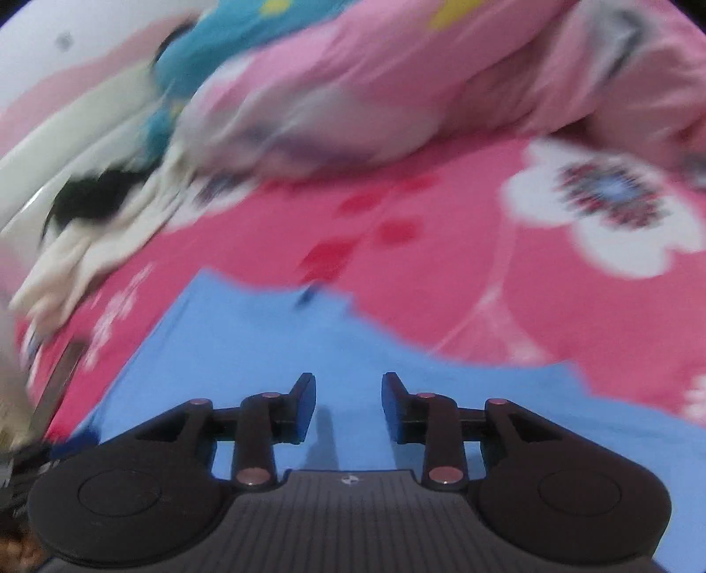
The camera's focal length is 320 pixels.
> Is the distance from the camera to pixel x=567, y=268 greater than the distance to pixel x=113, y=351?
No
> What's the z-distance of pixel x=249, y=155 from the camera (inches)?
17 inches
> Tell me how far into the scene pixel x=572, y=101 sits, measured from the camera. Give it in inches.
11 inches
